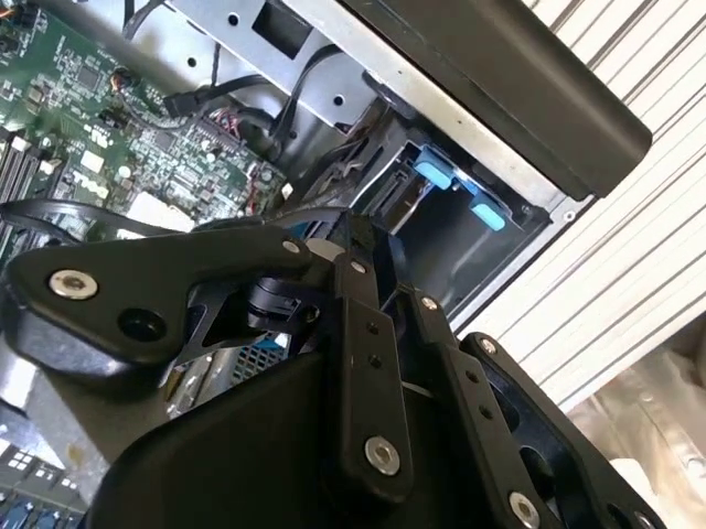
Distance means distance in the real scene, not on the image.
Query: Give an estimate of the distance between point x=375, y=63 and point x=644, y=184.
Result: roughly 11.7 in
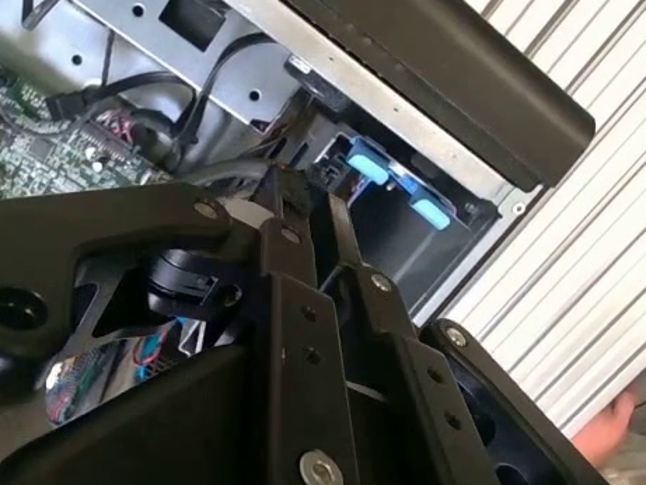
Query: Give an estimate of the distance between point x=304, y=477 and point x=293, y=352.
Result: roughly 0.8 in
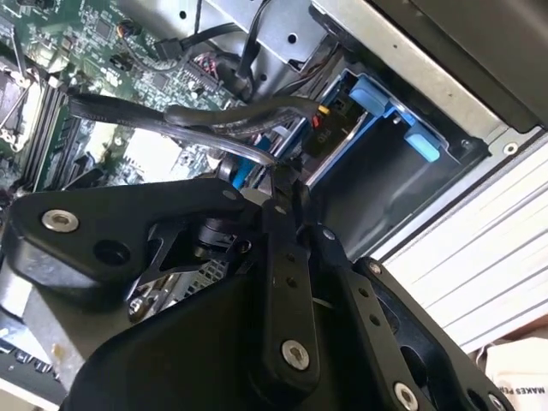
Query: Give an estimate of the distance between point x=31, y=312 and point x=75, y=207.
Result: roughly 0.9 in
